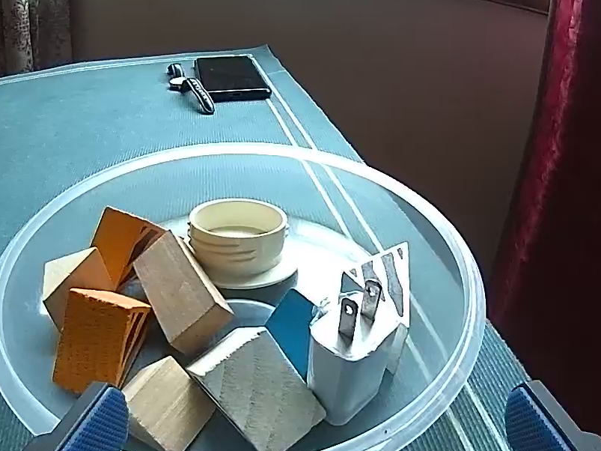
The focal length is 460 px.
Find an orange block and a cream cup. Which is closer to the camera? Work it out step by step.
Orange block: pixel (102, 337), depth ≈ 16.9 cm
Cream cup: pixel (235, 239), depth ≈ 21.0 cm
Comparison: 16.9 < 21.0
Closer to the camera: orange block
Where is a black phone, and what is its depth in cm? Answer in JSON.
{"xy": [231, 76], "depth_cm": 50.6}
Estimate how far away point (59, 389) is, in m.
0.17
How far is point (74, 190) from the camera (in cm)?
23.7
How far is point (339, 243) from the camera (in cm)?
27.1
